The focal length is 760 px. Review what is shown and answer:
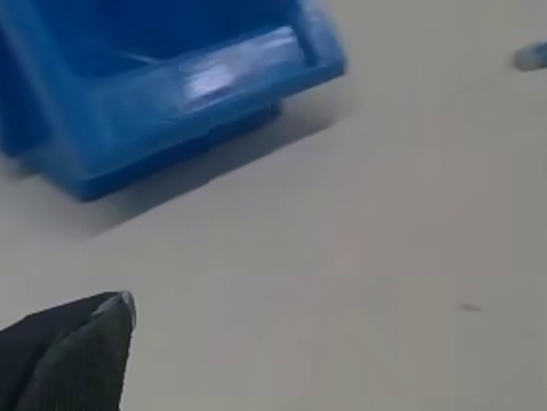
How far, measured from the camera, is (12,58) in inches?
9.85

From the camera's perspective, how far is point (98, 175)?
0.233 metres

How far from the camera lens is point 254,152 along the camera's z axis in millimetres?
277

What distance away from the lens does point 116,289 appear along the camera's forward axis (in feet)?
0.703

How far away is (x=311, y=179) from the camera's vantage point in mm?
262

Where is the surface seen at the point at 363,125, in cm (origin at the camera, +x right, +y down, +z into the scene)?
(3.5, -3.1, 29.4)

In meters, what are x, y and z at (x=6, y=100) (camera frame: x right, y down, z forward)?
(-0.086, -0.034, 0.256)

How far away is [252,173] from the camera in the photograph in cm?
26.4

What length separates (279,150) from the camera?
27.8cm

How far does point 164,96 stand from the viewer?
24.5cm

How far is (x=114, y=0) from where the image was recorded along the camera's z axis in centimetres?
36.1

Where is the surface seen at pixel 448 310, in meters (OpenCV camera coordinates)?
(0.048, 0.029, 0.203)
